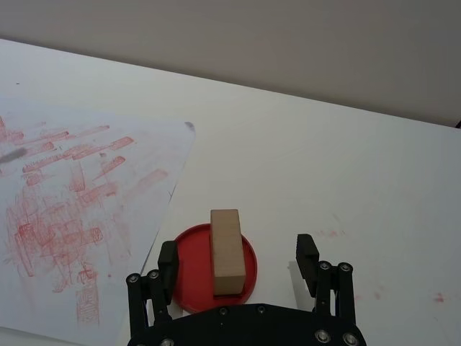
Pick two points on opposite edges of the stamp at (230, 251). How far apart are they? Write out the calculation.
Actual span ≈ 1.8 cm
Endpoints: (211, 252), (242, 251)
Apparent span = sqrt((242 - 211)^2 + (252 - 251)^2) = 31 px
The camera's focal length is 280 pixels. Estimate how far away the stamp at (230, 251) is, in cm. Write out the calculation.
Depth = focal length * actual span / apparent span = 280 * 1.8 / 31 = 16.3 cm
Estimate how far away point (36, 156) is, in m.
0.253
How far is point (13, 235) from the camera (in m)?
0.203
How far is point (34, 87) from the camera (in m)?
0.314
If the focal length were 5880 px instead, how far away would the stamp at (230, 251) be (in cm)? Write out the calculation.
Depth = focal length * actual span / apparent span = 5880 * 1.8 / 31 = 341.4 cm
